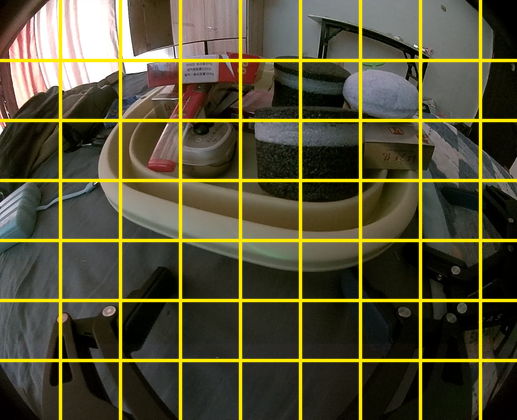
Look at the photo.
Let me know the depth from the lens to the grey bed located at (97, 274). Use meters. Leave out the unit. 0.098
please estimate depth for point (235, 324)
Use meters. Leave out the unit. 0.094
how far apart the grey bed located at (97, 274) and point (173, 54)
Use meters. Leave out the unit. 2.068
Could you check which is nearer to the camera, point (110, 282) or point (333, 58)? point (110, 282)
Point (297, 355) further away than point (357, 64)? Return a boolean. false
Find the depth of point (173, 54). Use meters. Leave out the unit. 1.308
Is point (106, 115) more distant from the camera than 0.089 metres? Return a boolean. true
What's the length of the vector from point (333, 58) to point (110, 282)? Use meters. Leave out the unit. 2.143
